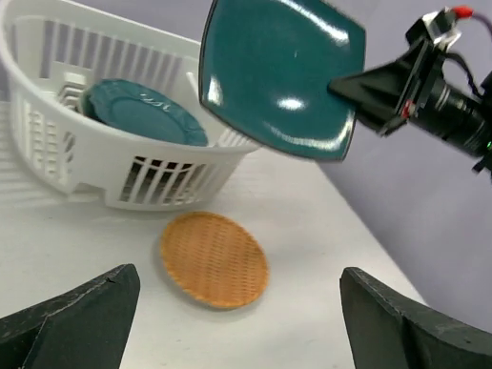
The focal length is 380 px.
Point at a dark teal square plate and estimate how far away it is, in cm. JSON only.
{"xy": [276, 72], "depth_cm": 38.1}
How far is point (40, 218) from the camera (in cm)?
50.4
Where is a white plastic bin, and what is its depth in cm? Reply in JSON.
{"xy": [97, 162], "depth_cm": 48.1}
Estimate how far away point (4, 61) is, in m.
0.430
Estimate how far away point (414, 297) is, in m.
0.790
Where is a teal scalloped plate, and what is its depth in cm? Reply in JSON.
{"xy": [144, 110], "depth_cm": 65.5}
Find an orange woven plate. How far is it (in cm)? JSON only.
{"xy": [215, 258], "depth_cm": 58.8}
